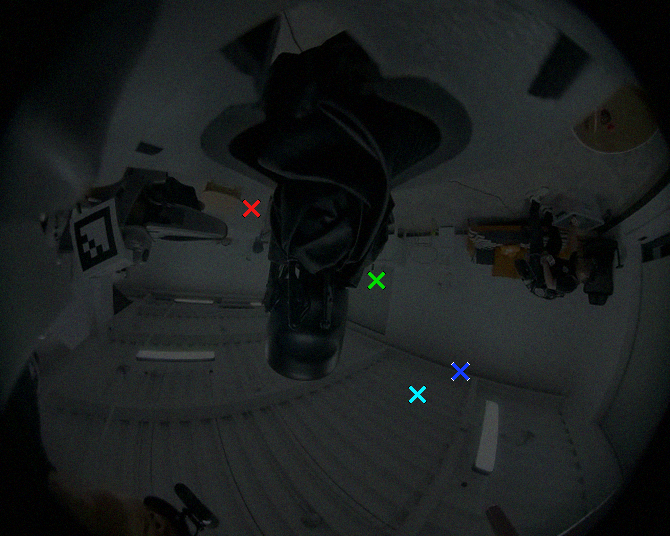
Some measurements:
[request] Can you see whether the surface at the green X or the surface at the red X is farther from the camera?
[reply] the surface at the green X
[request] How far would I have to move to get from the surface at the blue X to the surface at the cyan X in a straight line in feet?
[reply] about 3.7 ft
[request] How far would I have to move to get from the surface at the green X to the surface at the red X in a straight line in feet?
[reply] about 11.2 ft
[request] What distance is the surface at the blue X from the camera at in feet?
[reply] about 7.3 ft
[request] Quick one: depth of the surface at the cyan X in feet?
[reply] about 6.4 ft
